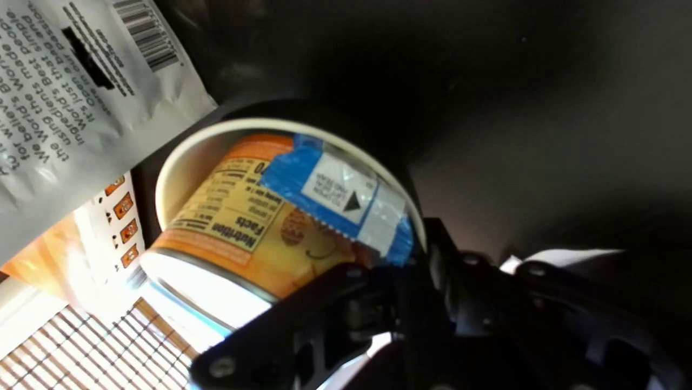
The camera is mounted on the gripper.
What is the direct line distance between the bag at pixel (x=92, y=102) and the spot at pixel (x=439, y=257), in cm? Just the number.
16
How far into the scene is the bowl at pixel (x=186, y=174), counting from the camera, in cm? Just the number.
17
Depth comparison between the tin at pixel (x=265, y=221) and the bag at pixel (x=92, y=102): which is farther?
bag
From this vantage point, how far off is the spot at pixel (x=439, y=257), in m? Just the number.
0.14
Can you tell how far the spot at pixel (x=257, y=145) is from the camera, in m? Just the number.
0.15
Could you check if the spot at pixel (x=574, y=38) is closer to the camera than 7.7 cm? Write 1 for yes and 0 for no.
0
